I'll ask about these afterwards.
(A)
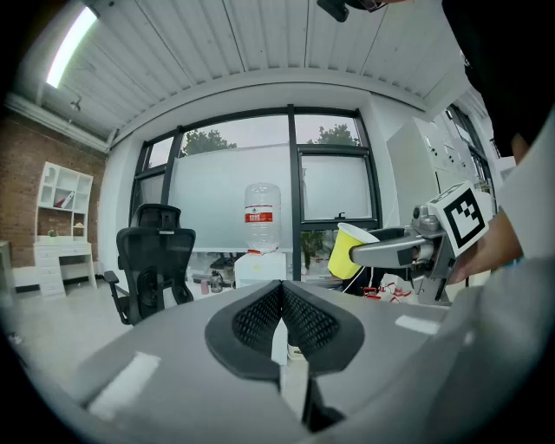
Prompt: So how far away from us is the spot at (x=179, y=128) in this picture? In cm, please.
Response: The camera sees the spot at (x=179, y=128) at a depth of 138 centimetres.

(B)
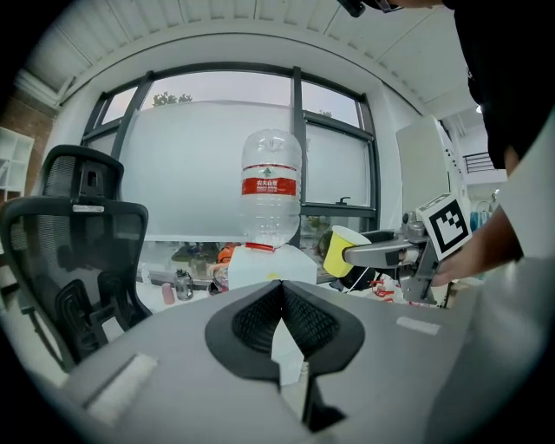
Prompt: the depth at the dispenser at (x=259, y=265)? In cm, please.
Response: By my estimate, the dispenser at (x=259, y=265) is 37 centimetres from the camera.

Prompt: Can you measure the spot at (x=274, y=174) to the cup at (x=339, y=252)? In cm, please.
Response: Taking depth into account, the spot at (x=274, y=174) and the cup at (x=339, y=252) are 31 centimetres apart.

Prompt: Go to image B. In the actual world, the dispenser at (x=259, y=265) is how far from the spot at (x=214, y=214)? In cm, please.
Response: Between the dispenser at (x=259, y=265) and the spot at (x=214, y=214), the distance is 68 centimetres.

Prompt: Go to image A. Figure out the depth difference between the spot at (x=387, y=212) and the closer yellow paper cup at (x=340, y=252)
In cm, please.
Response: The depth of the spot at (x=387, y=212) minus the depth of the yellow paper cup at (x=340, y=252) comes out to 89 centimetres.

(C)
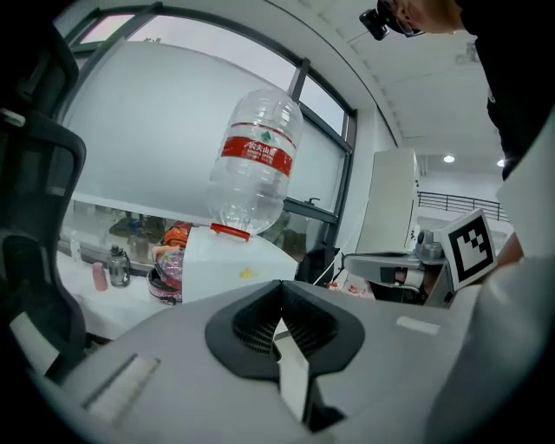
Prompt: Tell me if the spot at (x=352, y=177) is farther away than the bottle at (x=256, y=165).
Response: yes

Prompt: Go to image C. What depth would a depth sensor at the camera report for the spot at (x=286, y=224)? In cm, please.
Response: Along the camera's viewing axis, the spot at (x=286, y=224) is 115 centimetres out.

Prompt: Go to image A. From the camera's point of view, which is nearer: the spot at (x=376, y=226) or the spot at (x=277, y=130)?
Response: Of the spot at (x=376, y=226) and the spot at (x=277, y=130), the camera is closer to the spot at (x=376, y=226).

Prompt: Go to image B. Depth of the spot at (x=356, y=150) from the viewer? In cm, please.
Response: Along the camera's viewing axis, the spot at (x=356, y=150) is 112 centimetres out.

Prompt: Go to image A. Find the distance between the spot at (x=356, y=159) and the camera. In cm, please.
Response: The camera depth at the spot at (x=356, y=159) is 128 centimetres.

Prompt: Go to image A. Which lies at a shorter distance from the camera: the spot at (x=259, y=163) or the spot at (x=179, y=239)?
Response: The nearer to the camera, of the spot at (x=259, y=163) and the spot at (x=179, y=239), is the spot at (x=179, y=239).

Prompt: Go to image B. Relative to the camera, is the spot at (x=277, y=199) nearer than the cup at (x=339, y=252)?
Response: no

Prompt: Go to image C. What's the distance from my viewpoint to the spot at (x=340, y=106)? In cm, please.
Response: The distance from the camera to the spot at (x=340, y=106) is 121 centimetres.

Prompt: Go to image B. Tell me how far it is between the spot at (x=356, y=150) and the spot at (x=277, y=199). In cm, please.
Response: The Euclidean distance from the spot at (x=356, y=150) to the spot at (x=277, y=199) measures 124 centimetres.

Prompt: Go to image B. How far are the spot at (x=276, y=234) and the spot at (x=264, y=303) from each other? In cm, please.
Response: distance from the spot at (x=276, y=234) to the spot at (x=264, y=303) is roughly 36 centimetres

